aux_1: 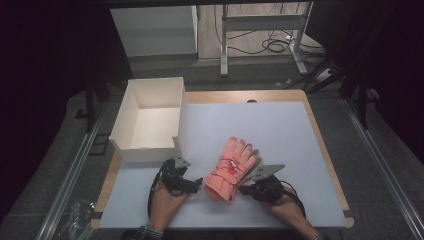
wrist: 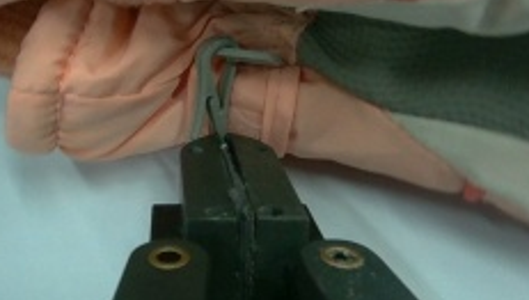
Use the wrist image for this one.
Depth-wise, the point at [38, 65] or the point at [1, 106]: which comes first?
The point at [38, 65]
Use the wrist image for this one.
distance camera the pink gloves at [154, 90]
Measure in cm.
About 11.9 cm
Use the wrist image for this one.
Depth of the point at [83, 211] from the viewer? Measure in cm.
About 13.4 cm
